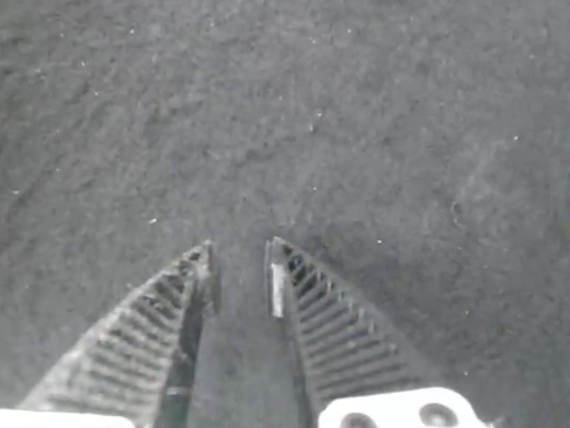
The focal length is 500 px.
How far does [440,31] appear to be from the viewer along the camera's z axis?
139mm

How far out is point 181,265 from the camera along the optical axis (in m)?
0.117

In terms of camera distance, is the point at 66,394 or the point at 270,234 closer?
the point at 66,394

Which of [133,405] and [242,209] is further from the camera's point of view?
[242,209]

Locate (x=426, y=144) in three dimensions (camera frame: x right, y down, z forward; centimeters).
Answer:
(4.0, -2.0, 14.1)

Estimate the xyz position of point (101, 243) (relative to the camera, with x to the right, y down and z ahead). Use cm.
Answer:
(-5.1, 0.8, 13.8)

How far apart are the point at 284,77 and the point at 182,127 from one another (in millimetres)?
32

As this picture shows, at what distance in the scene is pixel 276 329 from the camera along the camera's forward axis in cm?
14.1

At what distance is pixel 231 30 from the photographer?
136 mm

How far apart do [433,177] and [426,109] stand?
1.9cm

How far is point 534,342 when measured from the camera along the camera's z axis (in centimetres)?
14.4

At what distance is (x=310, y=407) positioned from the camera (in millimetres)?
83

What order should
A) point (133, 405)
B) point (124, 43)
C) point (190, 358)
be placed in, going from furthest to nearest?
point (124, 43), point (190, 358), point (133, 405)

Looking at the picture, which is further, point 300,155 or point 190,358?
point 300,155

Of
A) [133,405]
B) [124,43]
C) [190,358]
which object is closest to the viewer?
[133,405]

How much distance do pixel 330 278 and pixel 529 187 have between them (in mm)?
69

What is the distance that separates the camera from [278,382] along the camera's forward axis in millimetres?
142

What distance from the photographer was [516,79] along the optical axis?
0.463ft

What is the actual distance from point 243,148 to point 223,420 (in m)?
0.076

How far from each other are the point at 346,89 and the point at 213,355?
0.083m

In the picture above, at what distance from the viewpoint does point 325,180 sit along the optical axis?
0.140m

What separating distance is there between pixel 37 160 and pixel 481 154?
0.124m

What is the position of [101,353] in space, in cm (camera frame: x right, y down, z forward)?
(-3.3, 2.5, 9.0)
